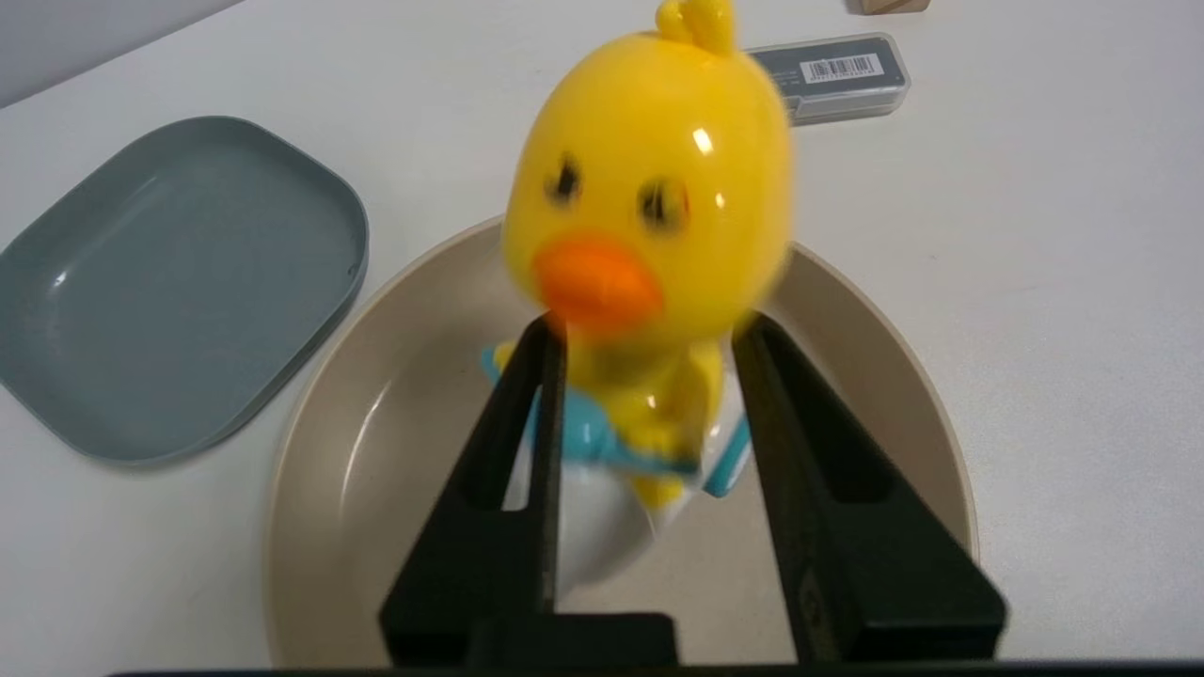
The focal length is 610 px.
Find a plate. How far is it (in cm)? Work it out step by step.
Location: (182, 275)
Edges: (41, 419), (306, 155)
Size in pixels = √((306 − 41)² + (419 − 155)²) = 374 px
Real size ≈ 14.9 cm
Distance from the camera = focal length × real size / size in pixels = 610 × 14.9 / 374 = 24.3 cm
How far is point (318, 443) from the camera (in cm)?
20.4
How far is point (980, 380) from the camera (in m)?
0.222
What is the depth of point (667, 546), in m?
0.204
